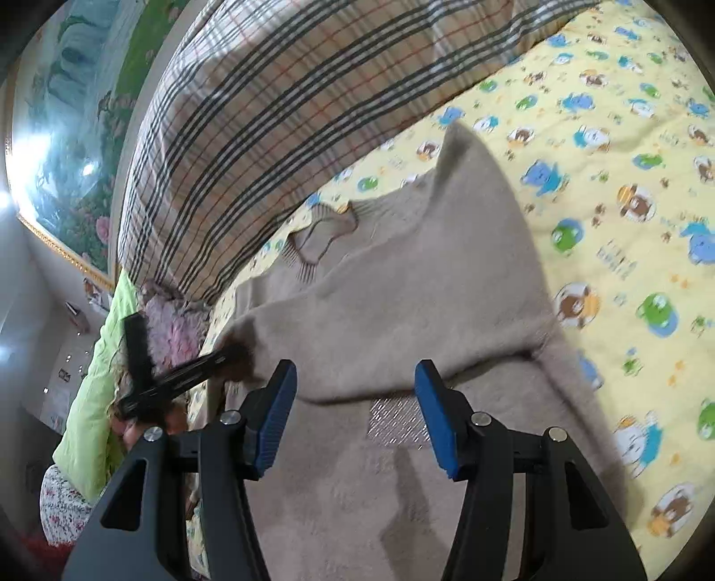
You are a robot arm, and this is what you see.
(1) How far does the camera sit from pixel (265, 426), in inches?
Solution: 3.0 inches
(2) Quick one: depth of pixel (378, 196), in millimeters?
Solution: 307 millimeters
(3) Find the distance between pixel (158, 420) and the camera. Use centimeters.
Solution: 21.5 centimeters
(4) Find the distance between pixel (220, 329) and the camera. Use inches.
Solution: 21.2 inches
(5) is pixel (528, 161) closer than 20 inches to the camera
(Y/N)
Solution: Y
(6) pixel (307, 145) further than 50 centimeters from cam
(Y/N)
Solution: N
